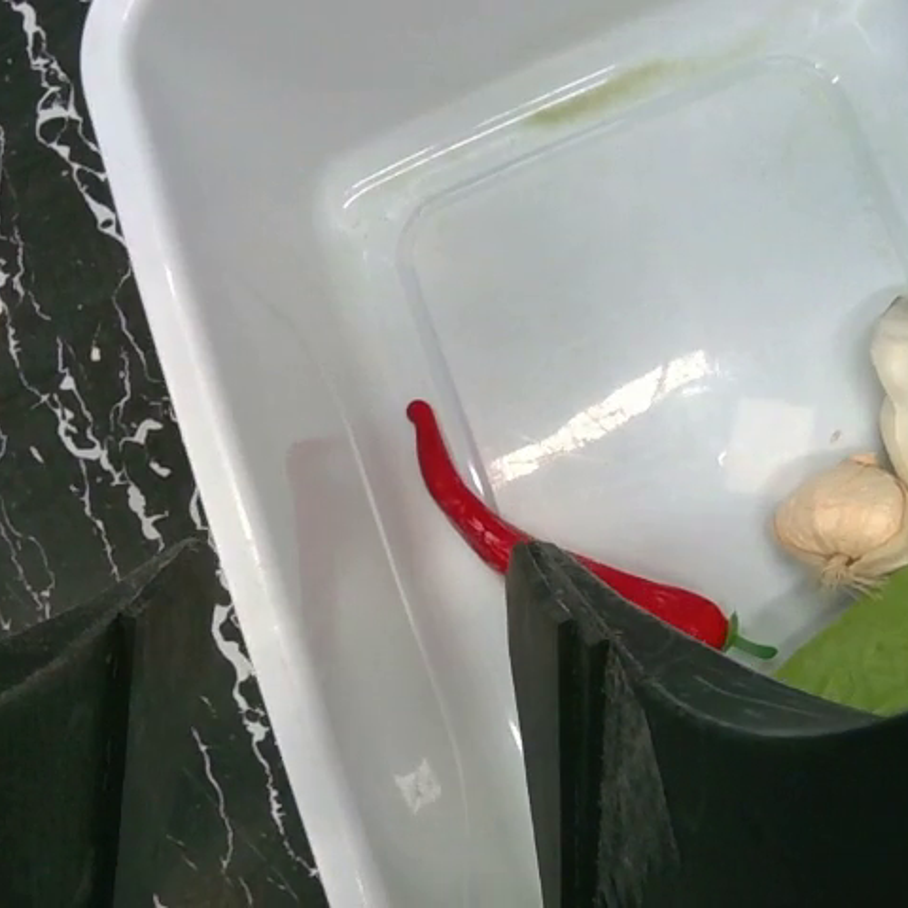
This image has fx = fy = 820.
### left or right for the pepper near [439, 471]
right

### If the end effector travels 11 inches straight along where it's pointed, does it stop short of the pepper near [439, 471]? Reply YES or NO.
NO

